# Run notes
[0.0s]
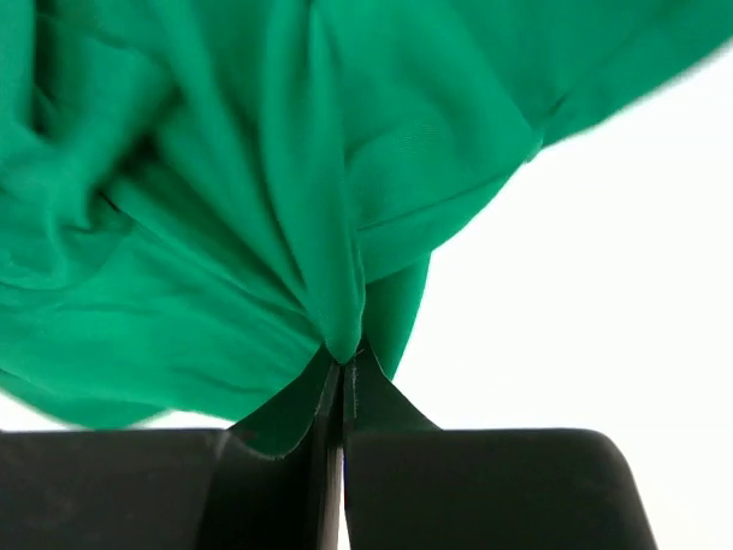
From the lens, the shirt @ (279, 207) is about one hundred fifty-six millimetres away.
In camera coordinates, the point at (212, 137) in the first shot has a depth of one hundred sixty-one millimetres.
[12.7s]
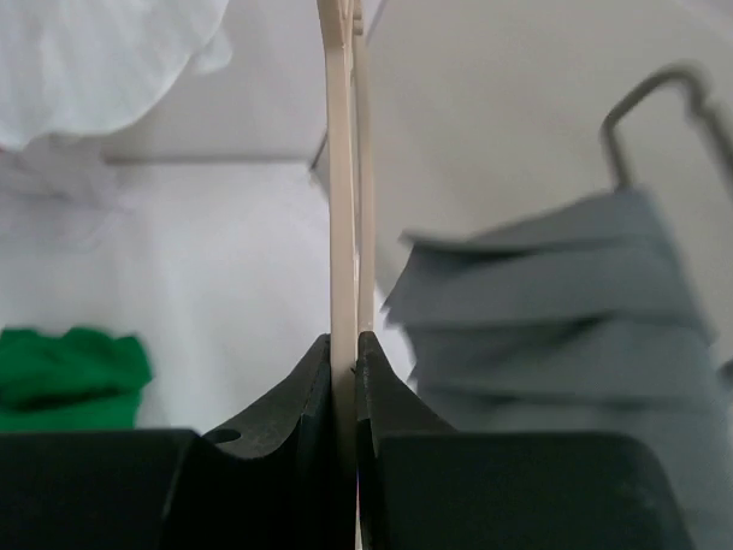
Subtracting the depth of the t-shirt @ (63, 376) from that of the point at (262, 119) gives three hundred sixty-nine millimetres.
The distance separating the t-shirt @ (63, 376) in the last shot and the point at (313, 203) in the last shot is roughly five hundred twenty millimetres.
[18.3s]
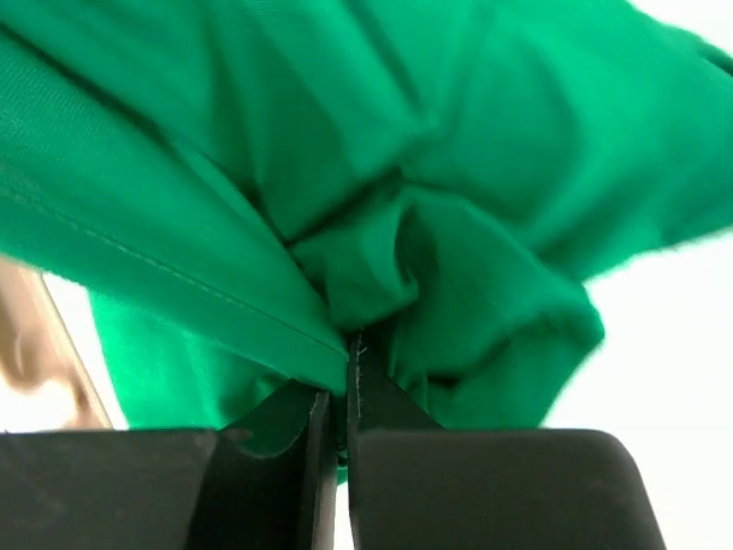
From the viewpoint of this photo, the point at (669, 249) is one hundred thirty-eight millimetres away.
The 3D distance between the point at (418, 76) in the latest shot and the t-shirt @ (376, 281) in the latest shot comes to fifty-five millimetres.
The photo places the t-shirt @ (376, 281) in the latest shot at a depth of one hundred twenty-five millimetres.
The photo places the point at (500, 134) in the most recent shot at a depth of one hundred twenty-seven millimetres.
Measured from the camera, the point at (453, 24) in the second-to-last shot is six hundred forty-seven millimetres away.
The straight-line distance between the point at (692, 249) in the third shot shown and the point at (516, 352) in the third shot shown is sixty-one millimetres.
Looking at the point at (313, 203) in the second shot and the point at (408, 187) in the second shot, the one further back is the point at (313, 203) in the second shot.
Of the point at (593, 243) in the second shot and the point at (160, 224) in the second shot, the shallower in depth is the point at (593, 243) in the second shot.
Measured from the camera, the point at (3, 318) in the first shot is two hundred millimetres away.
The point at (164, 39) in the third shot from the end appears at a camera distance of one hundred fifty-eight millimetres.
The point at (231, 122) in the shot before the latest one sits eight hundred six millimetres from the camera.
